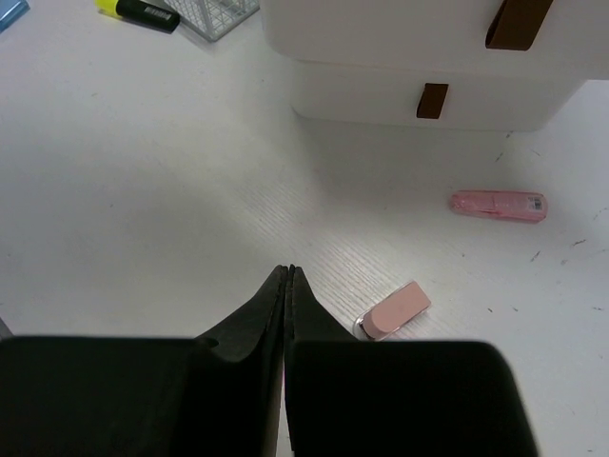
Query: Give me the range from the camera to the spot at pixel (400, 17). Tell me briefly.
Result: Estimated at 192 mm.
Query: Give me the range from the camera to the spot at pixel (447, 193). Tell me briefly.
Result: Estimated at 359 mm.
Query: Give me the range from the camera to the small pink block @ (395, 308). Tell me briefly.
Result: Estimated at 278 mm.
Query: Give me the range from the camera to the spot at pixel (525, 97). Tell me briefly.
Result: Estimated at 335 mm.
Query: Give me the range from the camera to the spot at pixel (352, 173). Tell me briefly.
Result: Estimated at 369 mm.
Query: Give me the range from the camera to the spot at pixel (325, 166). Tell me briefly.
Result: Estimated at 373 mm.
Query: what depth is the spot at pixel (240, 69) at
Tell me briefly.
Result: 420 mm.
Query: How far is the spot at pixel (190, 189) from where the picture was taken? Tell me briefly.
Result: Maybe 367 mm.
